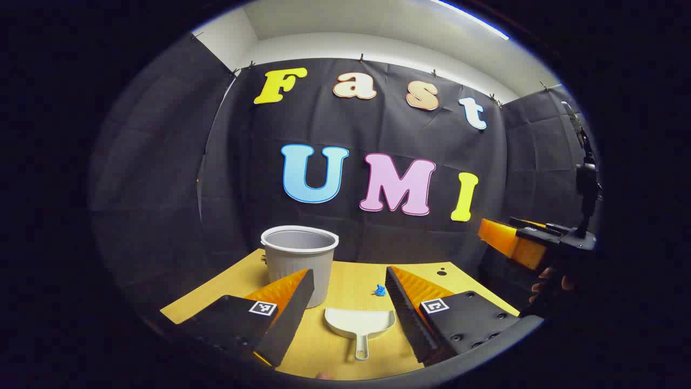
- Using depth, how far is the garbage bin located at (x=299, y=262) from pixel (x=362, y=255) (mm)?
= 402
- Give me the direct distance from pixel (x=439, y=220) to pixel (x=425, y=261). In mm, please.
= 221
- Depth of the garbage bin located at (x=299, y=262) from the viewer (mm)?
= 329
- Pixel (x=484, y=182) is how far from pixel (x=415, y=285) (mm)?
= 889
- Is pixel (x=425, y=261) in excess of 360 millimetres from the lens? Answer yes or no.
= yes
